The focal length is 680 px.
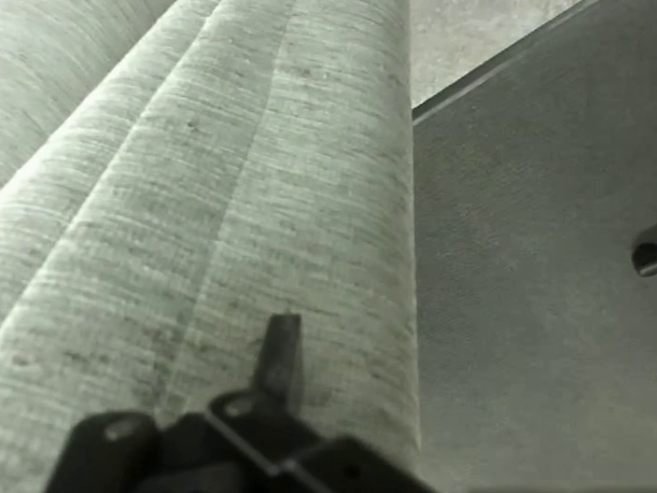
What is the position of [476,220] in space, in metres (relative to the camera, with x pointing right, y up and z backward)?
(0.360, 0.063, -1.655)

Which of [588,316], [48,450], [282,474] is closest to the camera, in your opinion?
[282,474]

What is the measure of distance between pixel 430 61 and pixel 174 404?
1401 millimetres

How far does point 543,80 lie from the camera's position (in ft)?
4.76

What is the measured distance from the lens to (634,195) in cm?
157.1

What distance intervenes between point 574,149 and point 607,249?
290 mm

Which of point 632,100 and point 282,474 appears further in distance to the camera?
point 632,100

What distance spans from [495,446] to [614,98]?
3.697 feet

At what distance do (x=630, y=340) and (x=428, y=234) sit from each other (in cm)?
63.3

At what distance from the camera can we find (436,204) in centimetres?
164.3

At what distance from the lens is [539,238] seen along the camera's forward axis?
1.66 metres

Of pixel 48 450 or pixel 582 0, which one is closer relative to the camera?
pixel 48 450

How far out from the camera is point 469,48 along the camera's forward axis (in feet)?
4.71

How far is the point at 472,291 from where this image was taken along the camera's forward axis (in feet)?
5.82

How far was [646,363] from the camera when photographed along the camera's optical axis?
1843mm

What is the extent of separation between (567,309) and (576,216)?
0.928ft

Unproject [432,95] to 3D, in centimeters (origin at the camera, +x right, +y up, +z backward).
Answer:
(23.0, 33.2, -150.2)

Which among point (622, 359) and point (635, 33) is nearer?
point (635, 33)

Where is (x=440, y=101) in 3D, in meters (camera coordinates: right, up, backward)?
(0.246, 0.320, -1.502)

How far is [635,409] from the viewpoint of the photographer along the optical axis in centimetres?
193.6

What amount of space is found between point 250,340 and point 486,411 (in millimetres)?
1963

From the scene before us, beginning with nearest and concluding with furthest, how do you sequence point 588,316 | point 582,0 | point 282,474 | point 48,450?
point 282,474 → point 48,450 → point 582,0 → point 588,316

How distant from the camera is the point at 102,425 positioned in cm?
10.9
